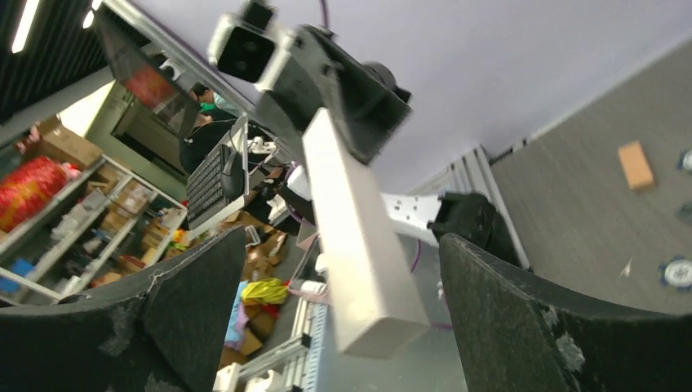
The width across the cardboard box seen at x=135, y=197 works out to 266 millimeters.
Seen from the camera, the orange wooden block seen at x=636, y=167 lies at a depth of 471 millimeters.
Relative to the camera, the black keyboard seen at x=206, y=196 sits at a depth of 852 millimeters.
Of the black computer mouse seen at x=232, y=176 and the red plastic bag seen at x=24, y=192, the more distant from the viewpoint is the red plastic bag.
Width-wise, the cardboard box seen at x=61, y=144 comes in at 290 millimeters.
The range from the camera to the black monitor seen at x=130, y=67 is 635 millimeters.
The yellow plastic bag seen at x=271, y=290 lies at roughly 2799 millimeters from the camera.
